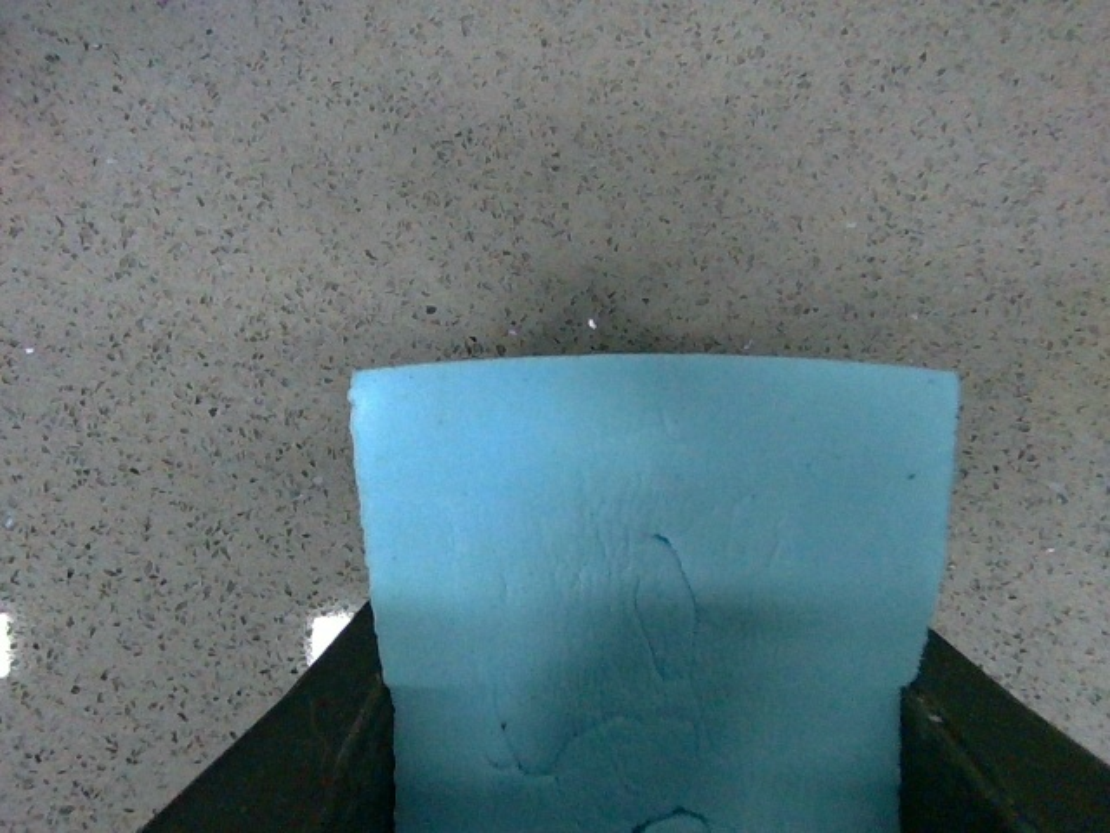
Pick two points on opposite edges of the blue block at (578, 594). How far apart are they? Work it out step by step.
Physical span ≈ 5.7 cm
Edges: (372, 594), (935, 594)
Span in pixels = 935 - 372 = 563 px
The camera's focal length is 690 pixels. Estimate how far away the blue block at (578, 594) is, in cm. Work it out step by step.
Depth = focal length × physical span / span in pixels = 690 × 5.7 / 563 = 7.0 cm
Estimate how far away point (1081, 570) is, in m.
0.21
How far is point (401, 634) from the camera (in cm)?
7.0
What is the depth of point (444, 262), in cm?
20.8
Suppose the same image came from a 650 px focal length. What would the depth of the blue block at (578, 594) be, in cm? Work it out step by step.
Depth = focal length × physical span / span in pixels = 650 × 5.7 / 563 = 6.6 cm
